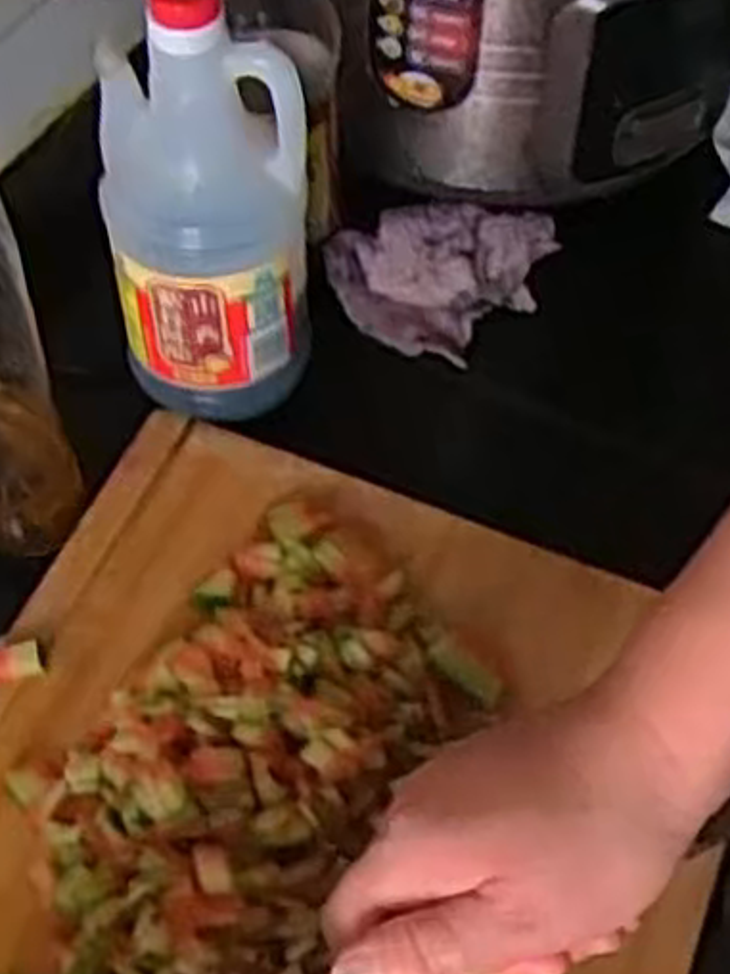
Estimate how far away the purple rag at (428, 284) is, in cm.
69.6
